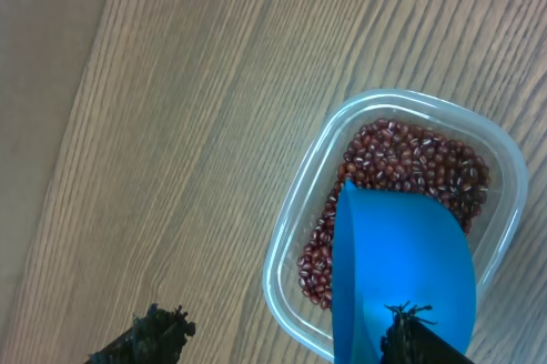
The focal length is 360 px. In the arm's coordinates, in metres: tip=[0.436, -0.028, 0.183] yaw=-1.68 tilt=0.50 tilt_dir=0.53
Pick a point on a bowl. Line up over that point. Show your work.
Bowl: at (413, 107)
Where the gripper would land: (365, 236)
Gap right in the image ~ 0.031 m
Gap up in the image ~ 0.082 m
Image right, in the arm's axes = (cos(yaw), sin(yaw)) = (cos(-1.68), sin(-1.68)) = (-0.109, -0.994)
Image up, in the arm's axes = (-sin(yaw), cos(yaw)) = (0.994, -0.109)
Move = gap right * image right + gap up * image up = 0.031 * (-0.109, -0.994) + 0.082 * (0.994, -0.109) = (0.078, -0.040) m
Target = tip + move = (0.436, -0.028) + (0.078, -0.040) = (0.514, -0.068) m
Distance to move = sqrt(0.078**2 + (-0.040)**2) = 0.088 m
Lined up before the move (within 0.02 m)? 0.088 >= 0.02, so no
